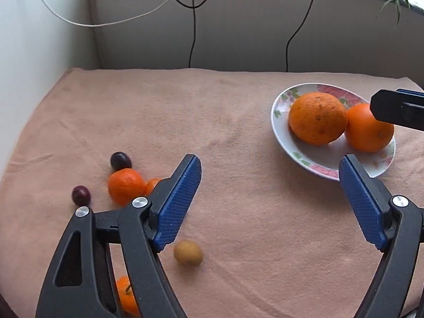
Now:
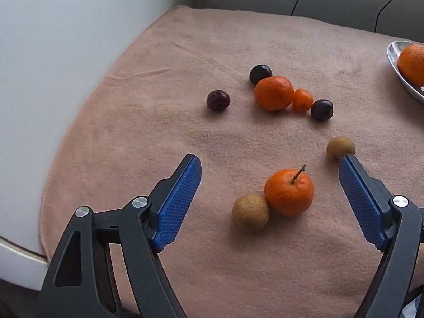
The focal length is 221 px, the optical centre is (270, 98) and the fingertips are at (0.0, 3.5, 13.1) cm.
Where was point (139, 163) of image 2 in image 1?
[36, 252]
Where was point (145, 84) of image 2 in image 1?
[35, 171]
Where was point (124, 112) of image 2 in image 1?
[23, 202]
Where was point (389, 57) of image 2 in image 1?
[274, 115]
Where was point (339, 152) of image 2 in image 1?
[182, 260]
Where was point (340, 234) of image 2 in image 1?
out of view
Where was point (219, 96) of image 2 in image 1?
[79, 194]
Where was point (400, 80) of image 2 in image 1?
[282, 147]
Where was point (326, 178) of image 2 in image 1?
[178, 281]
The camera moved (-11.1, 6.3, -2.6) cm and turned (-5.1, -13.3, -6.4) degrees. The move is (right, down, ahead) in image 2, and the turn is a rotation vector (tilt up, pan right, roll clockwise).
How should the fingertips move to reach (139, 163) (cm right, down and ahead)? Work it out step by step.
In image 1: (36, 252)
Lens distortion: too large to triangulate
Depth by eye ≈ 16.7 cm
Right of the camera ≈ -11.7 cm
Down from the camera ≈ 5.8 cm
Offset = (right, down, depth) − fingertips = (-11.7, 5.8, 16.7) − (0.0, 3.5, 13.1) = (-11.7, 2.3, 3.6) cm
Would closing now pinch that exact spot? no
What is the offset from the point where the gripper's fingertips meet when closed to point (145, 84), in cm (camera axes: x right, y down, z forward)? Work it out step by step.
In image 1: (35, 171)
Lens distortion: too large to triangulate
Depth by eye ≈ 23.9 cm
Right of the camera ≈ -15.3 cm
Down from the camera ≈ -1.8 cm
Offset = (right, down, depth) − fingertips = (-15.3, -1.8, 23.9) − (0.0, 3.5, 13.1) = (-15.3, -5.3, 10.8) cm
Would closing now pinch that exact spot? no
